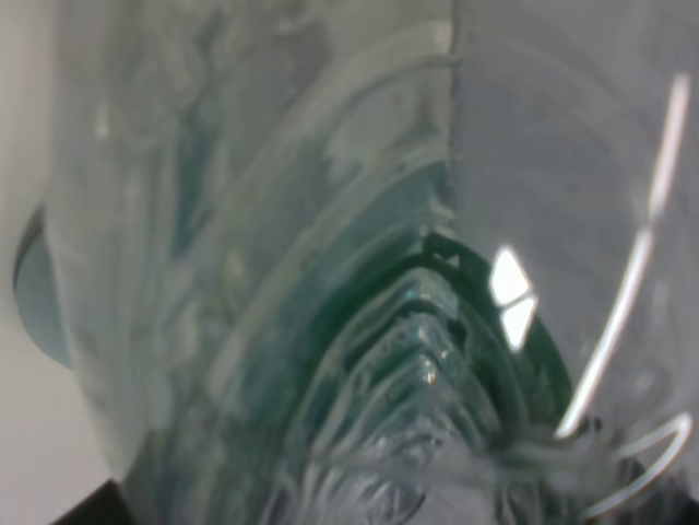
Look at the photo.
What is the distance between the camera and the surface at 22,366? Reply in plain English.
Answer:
Maybe 9.0 in.
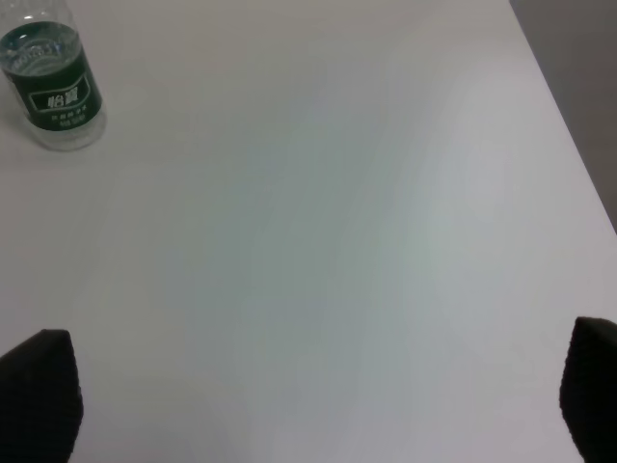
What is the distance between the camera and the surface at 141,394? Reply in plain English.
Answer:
Maybe 13.5 in.
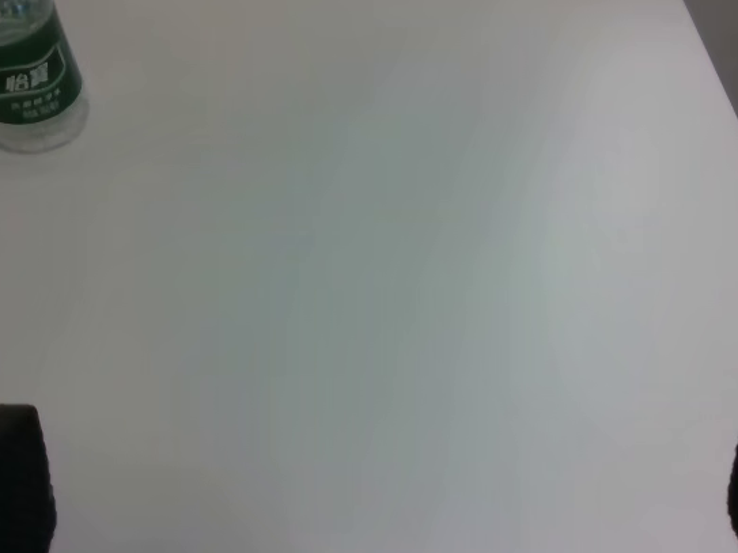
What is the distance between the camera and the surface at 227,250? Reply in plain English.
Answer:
Maybe 16.6 in.
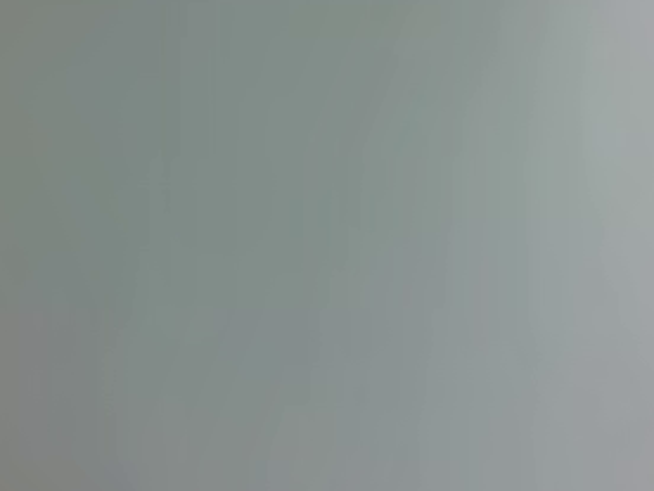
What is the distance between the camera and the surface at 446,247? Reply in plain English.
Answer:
Maybe 15.5 in.
